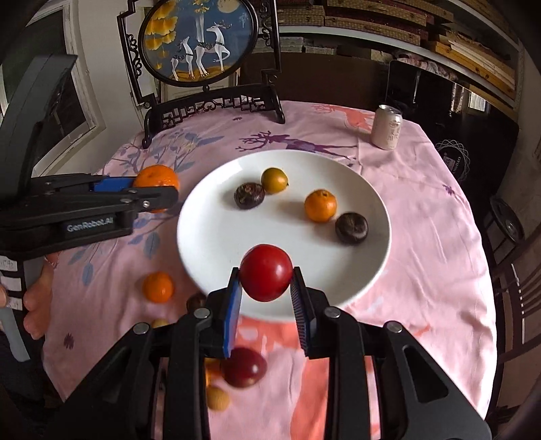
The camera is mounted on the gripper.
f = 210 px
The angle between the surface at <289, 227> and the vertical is 90 degrees.
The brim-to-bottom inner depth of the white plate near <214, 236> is 2.8 cm.
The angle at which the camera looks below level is 49 degrees.
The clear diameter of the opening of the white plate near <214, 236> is 24.3 cm.
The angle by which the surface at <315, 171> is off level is 32 degrees.
